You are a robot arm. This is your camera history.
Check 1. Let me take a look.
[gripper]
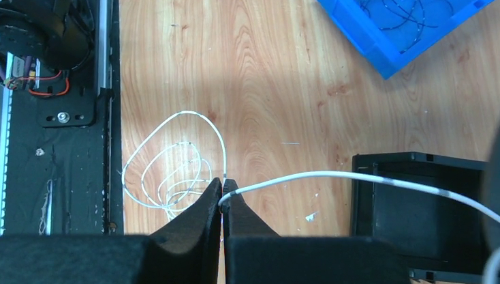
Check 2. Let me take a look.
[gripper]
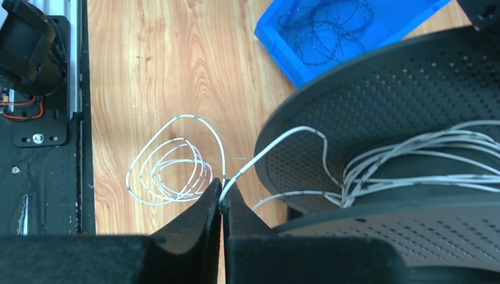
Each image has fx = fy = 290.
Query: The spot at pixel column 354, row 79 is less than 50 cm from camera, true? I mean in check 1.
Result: yes
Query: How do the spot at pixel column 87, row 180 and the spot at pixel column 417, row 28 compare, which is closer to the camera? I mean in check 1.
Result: the spot at pixel column 87, row 180
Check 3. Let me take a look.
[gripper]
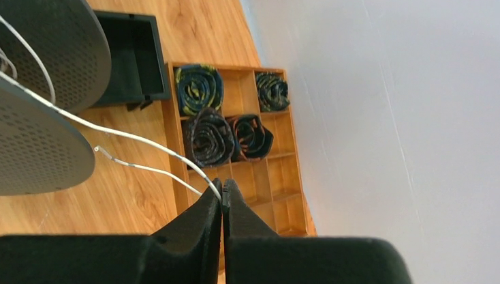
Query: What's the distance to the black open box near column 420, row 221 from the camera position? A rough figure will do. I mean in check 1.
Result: 36 cm
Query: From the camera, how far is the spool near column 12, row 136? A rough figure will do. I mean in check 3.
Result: 12 cm
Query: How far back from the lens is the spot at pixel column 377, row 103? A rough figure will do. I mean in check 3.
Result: 50 cm
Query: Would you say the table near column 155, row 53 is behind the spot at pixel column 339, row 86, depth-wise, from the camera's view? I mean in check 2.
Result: yes
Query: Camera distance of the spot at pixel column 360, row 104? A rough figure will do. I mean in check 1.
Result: 39 cm
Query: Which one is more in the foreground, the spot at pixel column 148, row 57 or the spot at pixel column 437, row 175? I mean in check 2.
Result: the spot at pixel column 437, row 175
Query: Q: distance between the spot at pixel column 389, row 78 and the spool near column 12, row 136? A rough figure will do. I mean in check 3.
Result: 49 cm
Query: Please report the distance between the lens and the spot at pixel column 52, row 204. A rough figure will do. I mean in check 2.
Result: 39 cm
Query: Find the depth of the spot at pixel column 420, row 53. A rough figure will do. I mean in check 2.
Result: 11 cm
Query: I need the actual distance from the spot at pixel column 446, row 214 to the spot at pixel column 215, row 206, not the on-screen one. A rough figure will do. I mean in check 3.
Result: 51 cm
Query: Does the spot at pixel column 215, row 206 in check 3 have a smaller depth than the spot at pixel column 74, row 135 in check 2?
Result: yes
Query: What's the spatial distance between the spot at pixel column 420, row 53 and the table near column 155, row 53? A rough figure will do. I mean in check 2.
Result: 42 cm
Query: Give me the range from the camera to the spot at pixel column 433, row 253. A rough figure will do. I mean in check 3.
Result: 52 cm
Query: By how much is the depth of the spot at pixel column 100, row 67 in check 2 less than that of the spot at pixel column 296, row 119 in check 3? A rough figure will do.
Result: 20 cm
